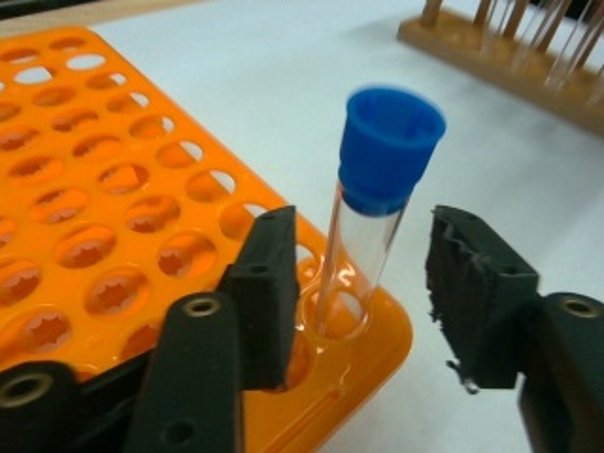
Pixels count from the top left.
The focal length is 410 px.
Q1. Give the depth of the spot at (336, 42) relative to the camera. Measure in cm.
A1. 35 centimeters

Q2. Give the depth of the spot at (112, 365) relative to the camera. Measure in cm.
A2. 11 centimeters

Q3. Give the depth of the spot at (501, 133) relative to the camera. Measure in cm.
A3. 27 centimeters

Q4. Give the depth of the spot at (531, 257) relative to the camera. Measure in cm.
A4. 20 centimeters

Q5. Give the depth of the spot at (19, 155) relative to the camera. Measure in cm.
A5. 16 centimeters

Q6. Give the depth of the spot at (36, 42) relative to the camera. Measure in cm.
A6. 22 centimeters

